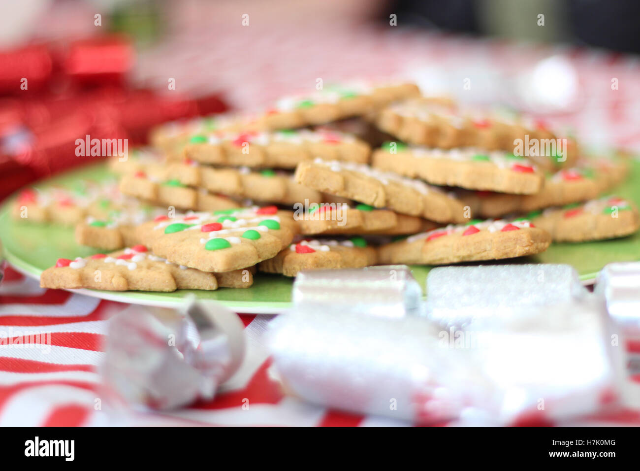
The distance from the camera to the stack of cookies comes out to forty-nine centimetres.
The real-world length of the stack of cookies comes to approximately twenty-eight centimetres.
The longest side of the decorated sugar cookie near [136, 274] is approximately eight centimetres.
